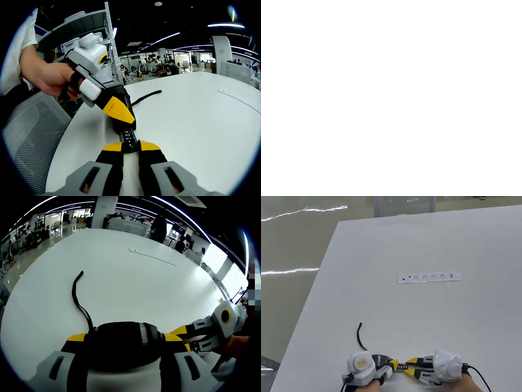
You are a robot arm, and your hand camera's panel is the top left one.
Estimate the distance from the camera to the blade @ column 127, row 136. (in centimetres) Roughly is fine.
13 cm
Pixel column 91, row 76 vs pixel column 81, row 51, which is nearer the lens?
Pixel column 81, row 51
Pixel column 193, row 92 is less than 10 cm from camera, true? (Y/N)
N
